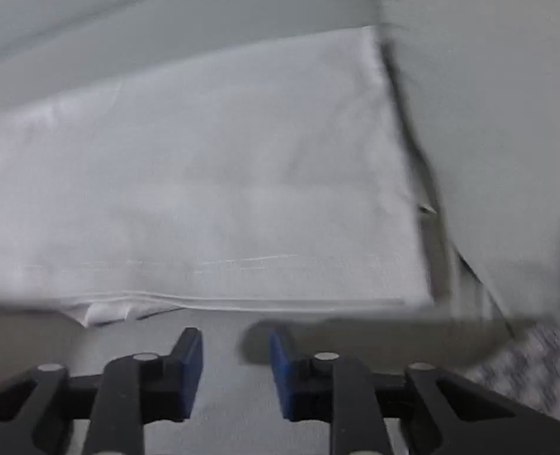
Which is nearer to the camera, would you say: the spot at pixel (x=282, y=4) or the spot at pixel (x=530, y=417)?
Answer: the spot at pixel (x=530, y=417)
Which is nearer to the camera, would you say: the spot at pixel (x=552, y=167) or the spot at pixel (x=150, y=41)?
Answer: the spot at pixel (x=552, y=167)
Which is nearer to the camera, would you say: the spot at pixel (x=31, y=117) or the spot at pixel (x=354, y=117)?
Answer: the spot at pixel (x=354, y=117)
Distance from the spot at pixel (x=530, y=417) to the spot at pixel (x=176, y=58)?
Answer: approx. 443 mm
How far is the spot at pixel (x=176, y=58) from where the picture was taken?
Answer: approx. 424 mm
